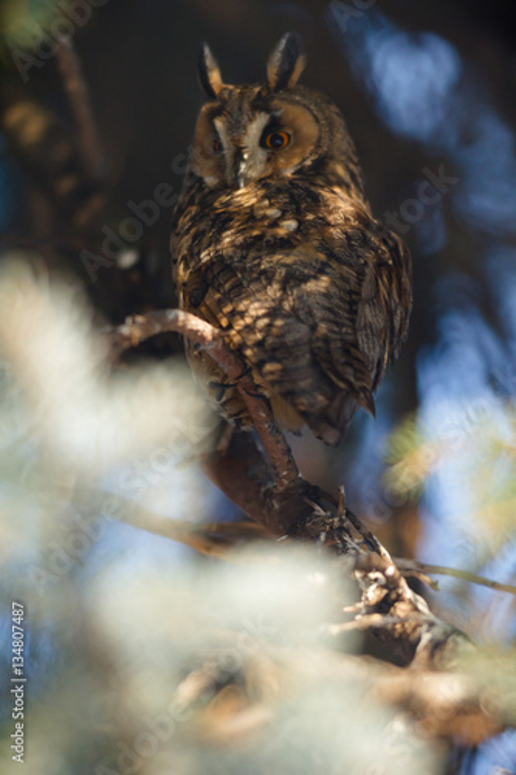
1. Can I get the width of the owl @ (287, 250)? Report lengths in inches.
7.2 inches
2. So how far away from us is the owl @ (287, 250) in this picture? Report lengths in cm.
72.0 centimetres
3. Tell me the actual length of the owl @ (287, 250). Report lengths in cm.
34.0 centimetres
